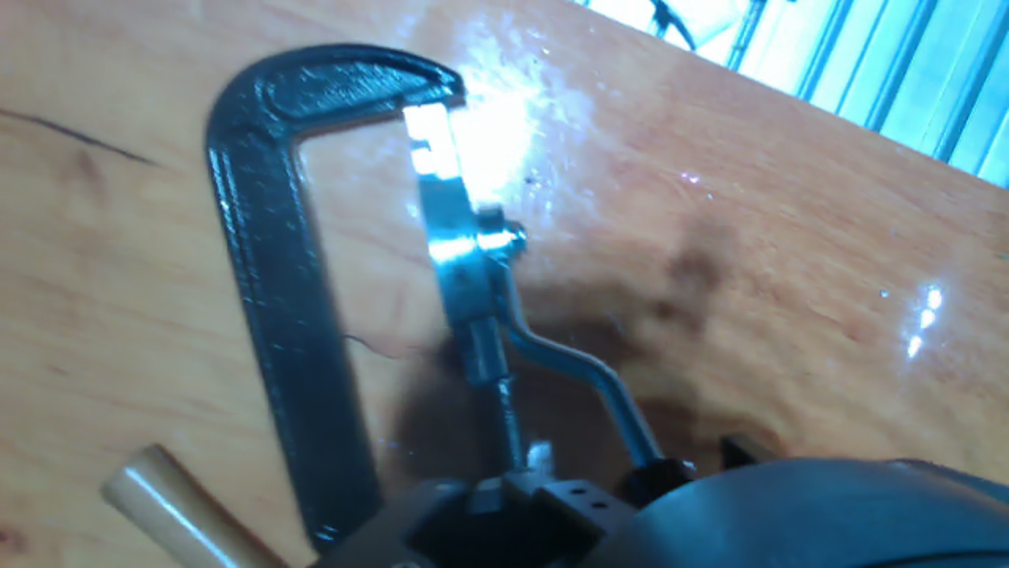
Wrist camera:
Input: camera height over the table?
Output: About 40.0 cm.
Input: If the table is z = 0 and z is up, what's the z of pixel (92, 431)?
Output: About 0.0 cm.
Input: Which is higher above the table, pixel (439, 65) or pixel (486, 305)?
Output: Pixel (486, 305).
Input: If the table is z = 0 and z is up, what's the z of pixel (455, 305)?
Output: About 7.8 cm.
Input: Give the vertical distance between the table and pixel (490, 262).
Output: About 7.5 cm.
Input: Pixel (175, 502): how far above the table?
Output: About 1.9 cm.
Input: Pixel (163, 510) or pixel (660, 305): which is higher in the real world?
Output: Pixel (163, 510).
